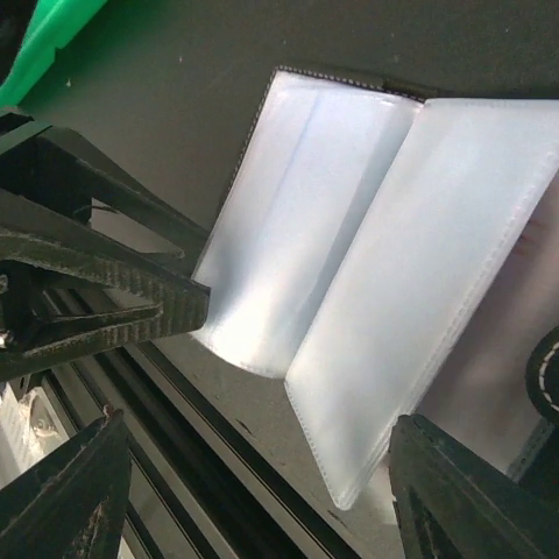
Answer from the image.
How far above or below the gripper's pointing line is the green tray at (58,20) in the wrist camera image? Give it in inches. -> up 3.8
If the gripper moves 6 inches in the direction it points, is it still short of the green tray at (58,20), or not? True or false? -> true
